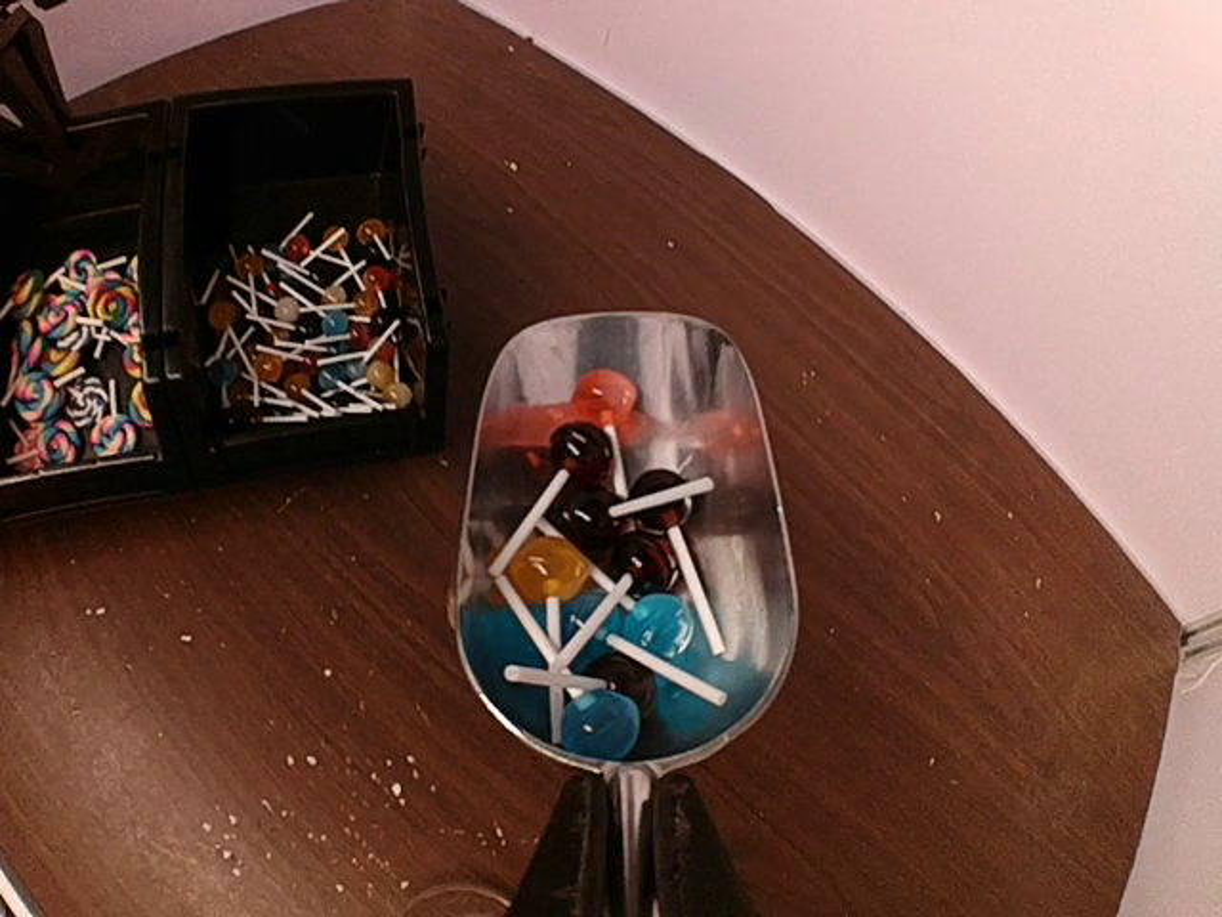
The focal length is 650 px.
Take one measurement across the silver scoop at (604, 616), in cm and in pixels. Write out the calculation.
Physical size ≈ 5.6 cm
Edges: (459, 639), (795, 587)
Size in pixels = sqrt((795 - 459)^2 + (639 - 587)^2) = 340 px
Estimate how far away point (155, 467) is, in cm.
23.2
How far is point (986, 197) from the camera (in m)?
0.439
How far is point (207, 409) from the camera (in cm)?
24.1
